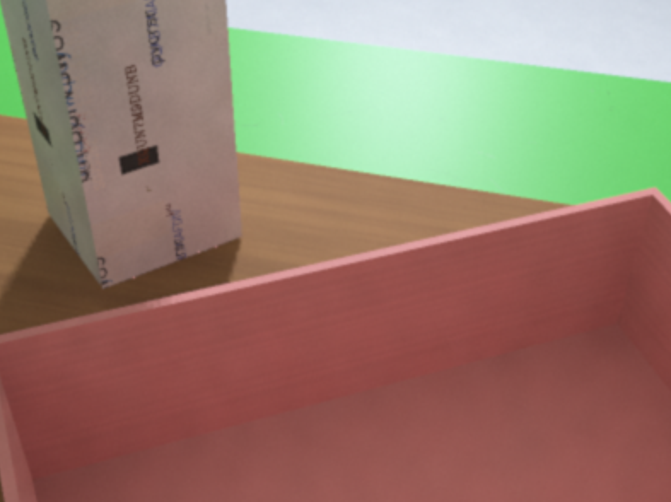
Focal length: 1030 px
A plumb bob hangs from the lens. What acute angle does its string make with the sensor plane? Approximately 40 deg
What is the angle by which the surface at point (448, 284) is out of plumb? Approximately 0 deg
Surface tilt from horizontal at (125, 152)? Approximately 90 deg
